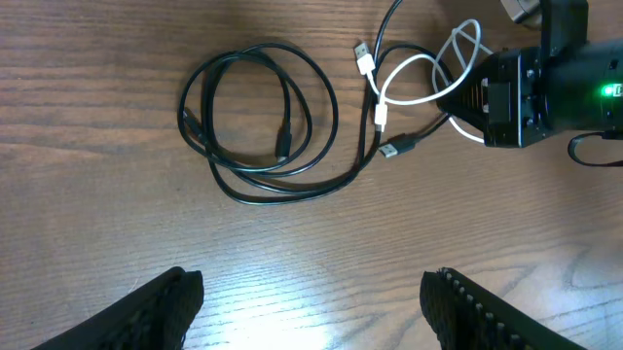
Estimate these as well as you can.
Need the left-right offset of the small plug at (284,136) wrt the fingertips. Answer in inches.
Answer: My estimate is 1.0 in left.
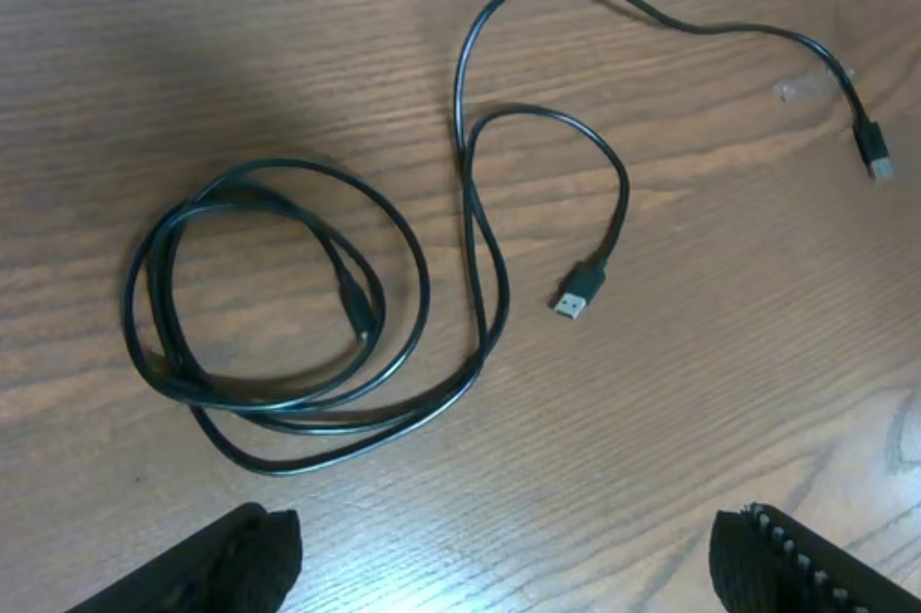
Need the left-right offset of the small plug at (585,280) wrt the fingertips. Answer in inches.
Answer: My estimate is 1.6 in right.
